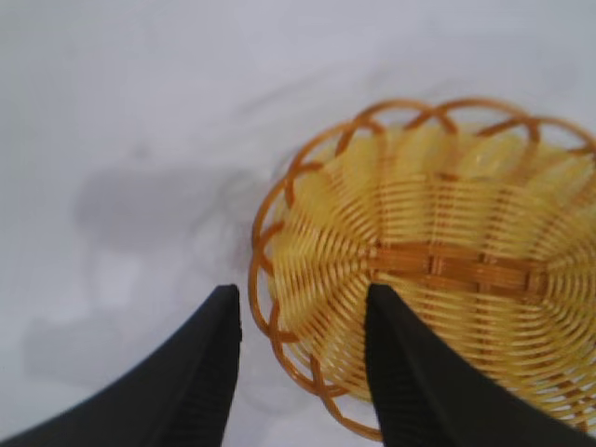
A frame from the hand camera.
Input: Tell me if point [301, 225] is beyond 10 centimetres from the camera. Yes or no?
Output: Yes.
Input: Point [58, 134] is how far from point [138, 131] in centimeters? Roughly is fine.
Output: 3 centimetres.
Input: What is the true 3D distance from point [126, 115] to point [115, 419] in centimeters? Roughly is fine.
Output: 16 centimetres.
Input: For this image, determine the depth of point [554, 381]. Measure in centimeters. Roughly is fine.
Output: 19 centimetres.
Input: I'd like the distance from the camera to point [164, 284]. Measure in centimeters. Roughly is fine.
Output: 20 centimetres.
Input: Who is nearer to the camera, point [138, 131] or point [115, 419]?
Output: Point [115, 419].
